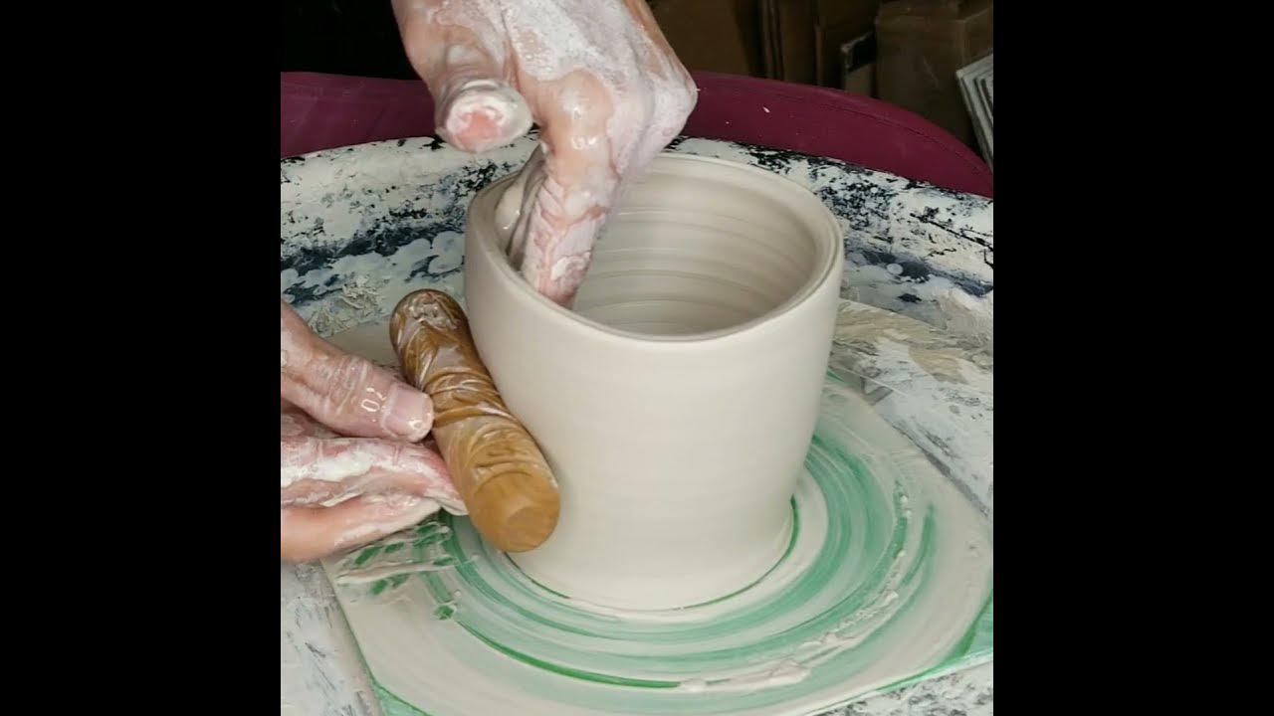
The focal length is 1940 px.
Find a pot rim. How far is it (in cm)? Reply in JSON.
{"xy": [669, 340], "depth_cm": 61.4}
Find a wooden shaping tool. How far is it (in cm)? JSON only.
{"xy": [474, 426], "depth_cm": 64.6}
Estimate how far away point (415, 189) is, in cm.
85.2
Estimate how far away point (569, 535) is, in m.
0.660
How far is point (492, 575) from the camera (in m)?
0.681
